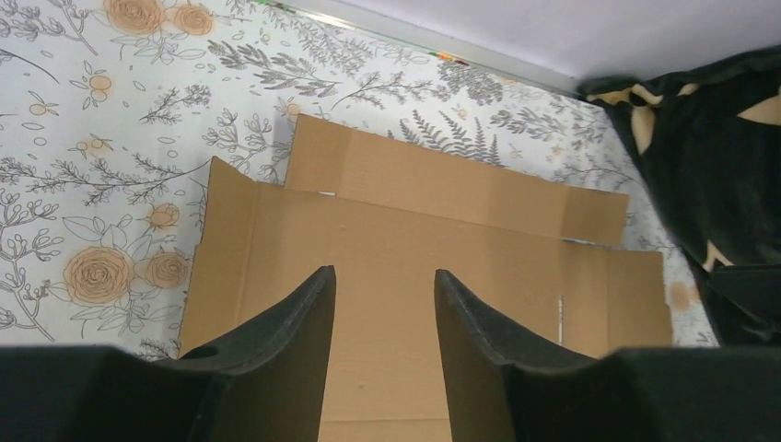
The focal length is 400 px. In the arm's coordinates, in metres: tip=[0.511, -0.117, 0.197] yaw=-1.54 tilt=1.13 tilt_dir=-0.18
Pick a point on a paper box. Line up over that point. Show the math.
Paper box: at (389, 209)
Where the gripper would land: (295, 294)
Error right in the picture ≈ 0.078 m
Error up in the picture ≈ 0.077 m
Picture right, in the arm's axes = (cos(yaw), sin(yaw)) = (cos(-1.54), sin(-1.54)) = (0.031, -1.000)
Picture up, in the arm's axes = (-sin(yaw), cos(yaw)) = (1.000, 0.031)
Move = error right × picture right + error up × picture up = 0.078 × (0.031, -1.000) + 0.077 × (1.000, 0.031) = (0.079, -0.076) m
Target = tip + move = (0.511, -0.117) + (0.079, -0.076) = (0.590, -0.193) m
Distance to move = √(0.079² + (-0.076)²) = 0.110 m
Lined up before the move (within 0.02 m)? 0.110 ≥ 0.02, so no
